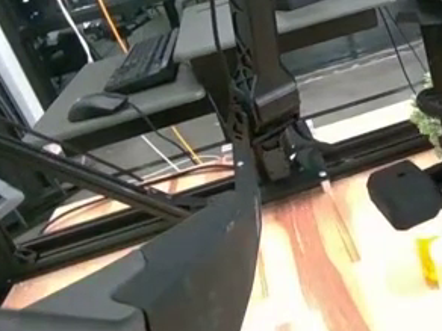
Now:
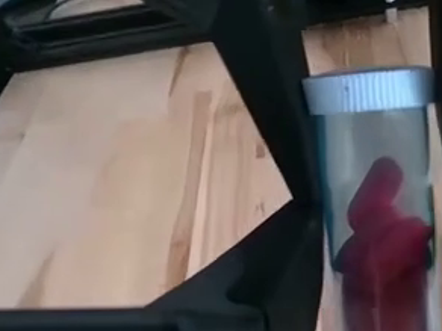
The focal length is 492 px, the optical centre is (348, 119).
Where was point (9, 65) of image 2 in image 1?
[11, 277]
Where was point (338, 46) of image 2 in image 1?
[287, 216]
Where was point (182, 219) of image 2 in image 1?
out of view
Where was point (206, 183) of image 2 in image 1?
out of view
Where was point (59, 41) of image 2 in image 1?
[56, 250]
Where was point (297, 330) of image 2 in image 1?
on the gripper
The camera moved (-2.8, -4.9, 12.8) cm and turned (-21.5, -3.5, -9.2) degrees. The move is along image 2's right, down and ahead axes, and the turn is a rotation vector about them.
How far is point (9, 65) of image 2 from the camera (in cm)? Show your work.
Match in image 1: (11, 277)
Lens distortion: too large to triangulate
Depth by eye ≈ 51.1 cm
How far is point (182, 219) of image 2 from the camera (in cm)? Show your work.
Match in image 1: out of view, so can't triangulate
Depth by eye ≈ 35.5 cm
